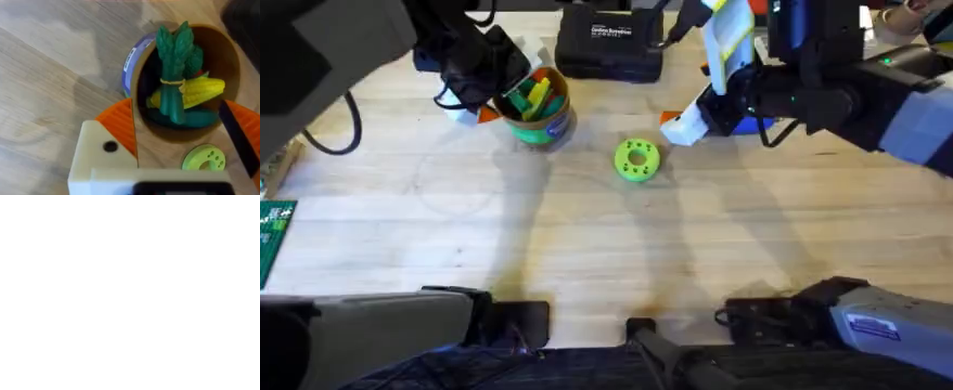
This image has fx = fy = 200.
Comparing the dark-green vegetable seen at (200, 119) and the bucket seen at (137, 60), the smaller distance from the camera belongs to the bucket.
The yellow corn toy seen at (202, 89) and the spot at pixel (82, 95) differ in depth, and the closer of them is the yellow corn toy seen at (202, 89).
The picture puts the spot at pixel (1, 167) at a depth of two hundred eighty-three millimetres.
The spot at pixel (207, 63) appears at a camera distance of two hundred sixty-seven millimetres.
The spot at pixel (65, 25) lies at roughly two hundred fifty-one millimetres from the camera.
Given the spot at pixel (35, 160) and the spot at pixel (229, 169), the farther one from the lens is the spot at pixel (229, 169).
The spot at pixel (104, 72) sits two hundred eighty-four millimetres from the camera.
